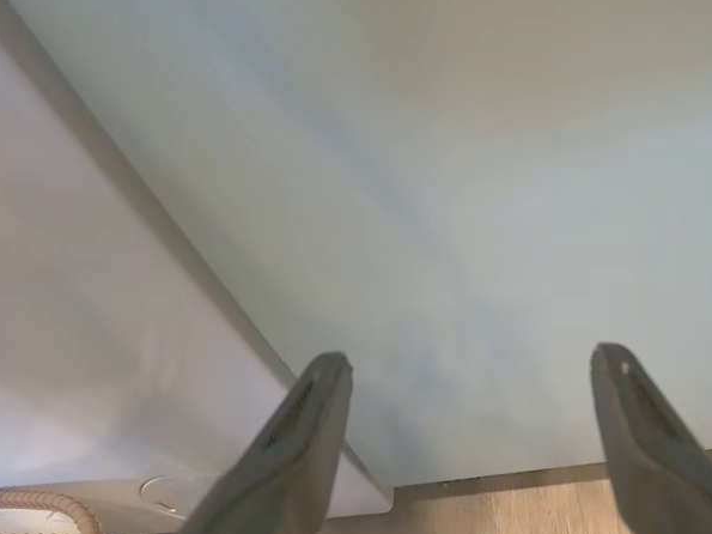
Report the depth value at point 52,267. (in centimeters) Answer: ~25.7 cm.
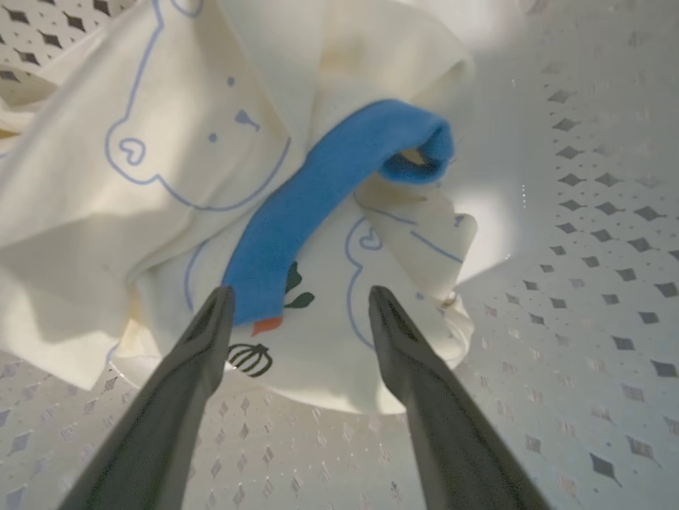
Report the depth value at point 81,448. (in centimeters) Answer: ~15.3 cm.
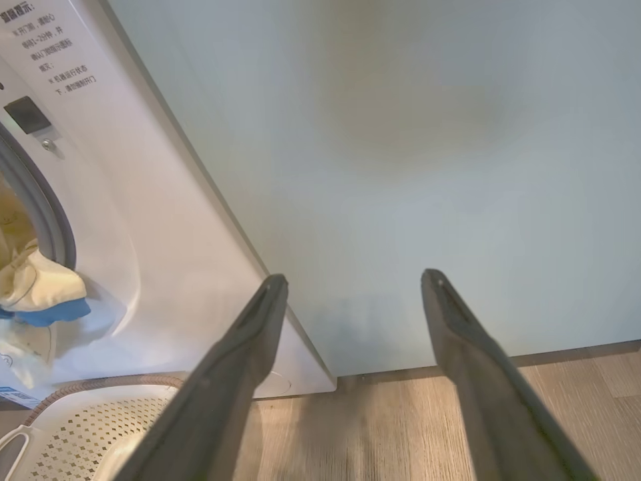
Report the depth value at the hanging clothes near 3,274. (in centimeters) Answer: ~34.8 cm.
